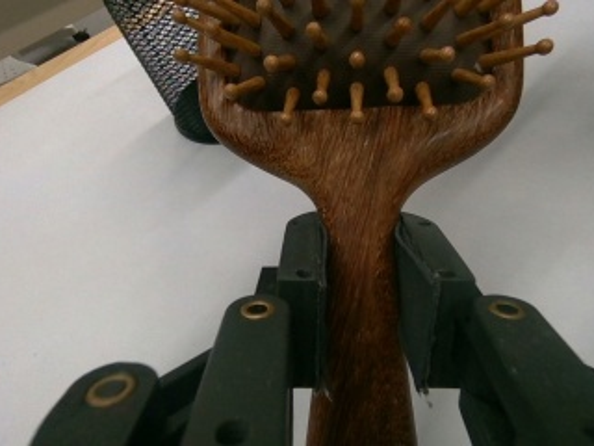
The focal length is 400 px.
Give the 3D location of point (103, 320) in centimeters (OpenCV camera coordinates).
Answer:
(-9.1, 4.6, 19.4)

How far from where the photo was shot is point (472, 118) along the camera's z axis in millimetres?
80

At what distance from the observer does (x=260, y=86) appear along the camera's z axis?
0.081 metres

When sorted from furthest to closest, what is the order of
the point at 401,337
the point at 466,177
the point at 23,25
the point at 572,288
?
the point at 23,25, the point at 466,177, the point at 572,288, the point at 401,337

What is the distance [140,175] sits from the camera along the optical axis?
0.254 meters

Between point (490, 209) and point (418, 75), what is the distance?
0.409ft

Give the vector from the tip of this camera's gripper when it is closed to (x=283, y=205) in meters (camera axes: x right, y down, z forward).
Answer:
(-0.023, -0.016, 0.101)

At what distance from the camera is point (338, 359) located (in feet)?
0.262

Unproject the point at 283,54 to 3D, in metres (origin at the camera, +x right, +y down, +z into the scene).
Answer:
(-0.003, -0.034, 0.081)

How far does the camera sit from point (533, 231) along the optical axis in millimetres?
171

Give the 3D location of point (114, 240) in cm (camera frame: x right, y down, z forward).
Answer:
(-10.0, 1.0, 22.4)

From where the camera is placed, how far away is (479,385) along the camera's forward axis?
2.41 inches

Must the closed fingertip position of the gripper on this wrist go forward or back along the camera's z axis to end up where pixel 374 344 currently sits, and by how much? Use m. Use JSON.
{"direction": "back", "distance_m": 0.033}

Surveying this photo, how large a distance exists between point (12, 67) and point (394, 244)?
1975mm

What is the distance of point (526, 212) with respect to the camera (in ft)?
0.583

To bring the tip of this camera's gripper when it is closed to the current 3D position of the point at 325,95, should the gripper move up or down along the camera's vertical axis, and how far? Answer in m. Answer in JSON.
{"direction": "up", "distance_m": 0.031}

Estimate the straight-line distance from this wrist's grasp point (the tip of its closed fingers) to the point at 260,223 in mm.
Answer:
103

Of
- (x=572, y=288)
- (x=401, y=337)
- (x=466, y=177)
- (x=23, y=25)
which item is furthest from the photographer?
(x=23, y=25)

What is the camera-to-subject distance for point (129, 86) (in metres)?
0.325

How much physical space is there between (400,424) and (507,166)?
6.32 inches

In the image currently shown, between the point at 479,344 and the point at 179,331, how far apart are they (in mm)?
148

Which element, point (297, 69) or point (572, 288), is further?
point (572, 288)

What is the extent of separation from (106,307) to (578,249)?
0.704 ft

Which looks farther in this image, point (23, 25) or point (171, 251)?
point (23, 25)

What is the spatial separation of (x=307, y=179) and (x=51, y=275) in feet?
0.634

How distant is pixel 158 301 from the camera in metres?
0.193

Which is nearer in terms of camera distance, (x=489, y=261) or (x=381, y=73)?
(x=381, y=73)
